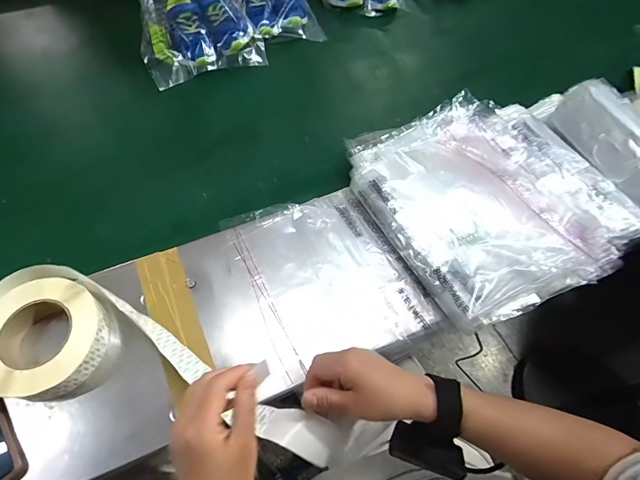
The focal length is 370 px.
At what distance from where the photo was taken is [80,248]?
1.860 feet

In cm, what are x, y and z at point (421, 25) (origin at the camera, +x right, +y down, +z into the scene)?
(22.9, -49.3, 88.9)

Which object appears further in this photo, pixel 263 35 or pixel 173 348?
pixel 263 35

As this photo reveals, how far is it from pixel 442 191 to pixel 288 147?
0.273 metres

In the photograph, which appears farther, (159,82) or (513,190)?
(159,82)

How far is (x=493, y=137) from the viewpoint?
649mm

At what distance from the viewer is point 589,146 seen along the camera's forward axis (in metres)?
0.657

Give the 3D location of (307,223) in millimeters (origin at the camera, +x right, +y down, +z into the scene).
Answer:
(-20, -25, 564)

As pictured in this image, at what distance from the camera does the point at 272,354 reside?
1.533 feet

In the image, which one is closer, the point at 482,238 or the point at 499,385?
the point at 482,238

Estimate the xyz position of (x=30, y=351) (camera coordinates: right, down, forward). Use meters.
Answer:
(-0.355, 0.137, 0.426)

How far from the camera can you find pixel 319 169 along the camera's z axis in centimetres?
63.2

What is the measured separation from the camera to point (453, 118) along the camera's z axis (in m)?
0.676

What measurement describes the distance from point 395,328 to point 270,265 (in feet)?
0.616

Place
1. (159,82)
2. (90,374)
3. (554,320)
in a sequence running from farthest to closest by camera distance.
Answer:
(554,320), (159,82), (90,374)

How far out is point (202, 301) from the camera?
49.1 centimetres

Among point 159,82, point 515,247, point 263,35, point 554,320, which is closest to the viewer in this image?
point 515,247

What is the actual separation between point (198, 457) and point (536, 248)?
474 mm

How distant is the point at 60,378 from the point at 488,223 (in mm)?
564

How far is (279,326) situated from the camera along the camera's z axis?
0.483m

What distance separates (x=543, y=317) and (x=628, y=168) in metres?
0.659

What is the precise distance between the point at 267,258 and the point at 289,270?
0.037 metres

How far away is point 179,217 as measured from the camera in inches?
24.59
